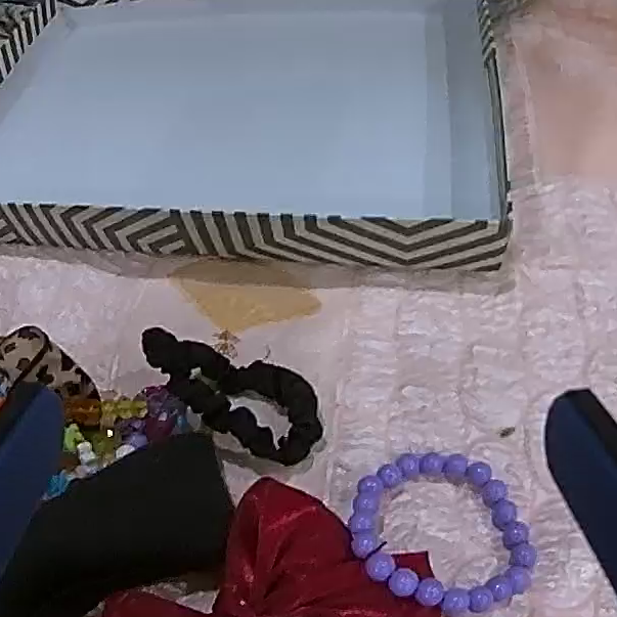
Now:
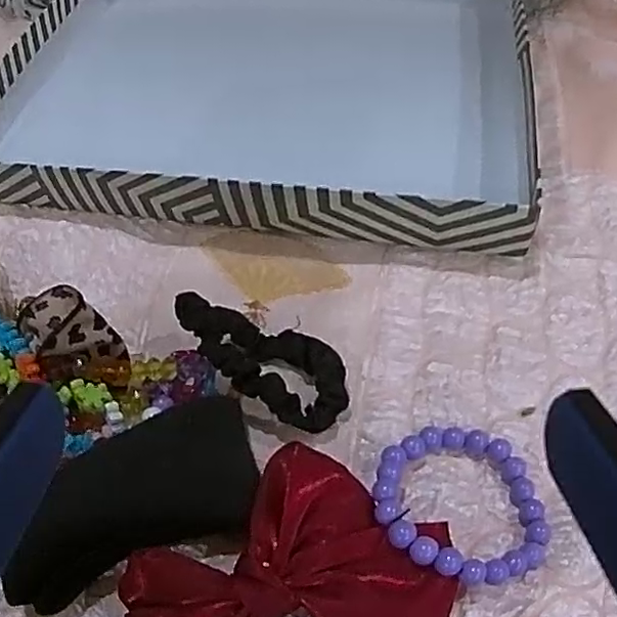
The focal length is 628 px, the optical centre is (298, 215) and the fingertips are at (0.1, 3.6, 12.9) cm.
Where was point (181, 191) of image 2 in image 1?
[146, 223]
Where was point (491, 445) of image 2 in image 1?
[471, 468]
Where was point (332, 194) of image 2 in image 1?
[296, 220]
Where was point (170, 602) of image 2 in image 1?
out of view
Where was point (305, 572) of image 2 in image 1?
[283, 608]
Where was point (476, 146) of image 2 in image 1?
[445, 158]
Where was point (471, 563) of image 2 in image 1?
[453, 592]
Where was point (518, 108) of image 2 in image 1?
[487, 117]
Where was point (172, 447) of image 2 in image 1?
[147, 485]
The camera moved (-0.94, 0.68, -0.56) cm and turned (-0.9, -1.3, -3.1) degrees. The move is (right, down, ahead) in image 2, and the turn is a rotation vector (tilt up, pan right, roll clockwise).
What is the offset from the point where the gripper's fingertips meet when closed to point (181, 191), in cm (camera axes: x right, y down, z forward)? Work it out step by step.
In image 1: (146, 223)
Lens distortion: too large to triangulate
Estimated depth ≈ 28.8 cm
Right of the camera = (x - centre x) × depth / focal length = (181 - 298) × 28.8 / 628 = -5.4 cm
Down from the camera = (y - centre y) × depth / focal length = (191 - 215) × 28.8 / 628 = -1.1 cm
From the fingertips = (right, down, depth) - fingertips = (-5.4, -1.1, 28.8) - (0.1, 3.6, 12.9) = (-5.5, -4.7, 15.9) cm
Between the fingers? no
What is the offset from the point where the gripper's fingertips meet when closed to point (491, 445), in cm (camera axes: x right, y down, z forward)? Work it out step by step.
In image 1: (471, 468)
Lens distortion: too large to triangulate
Estimated depth ≈ 21.5 cm
Right of the camera ≈ 7.2 cm
Down from the camera ≈ 8.6 cm
From the fingertips = (right, down, depth) - fingertips = (7.2, 8.6, 21.5) - (0.1, 3.6, 12.9) = (7.1, 5.0, 8.6) cm
Between the fingers? no
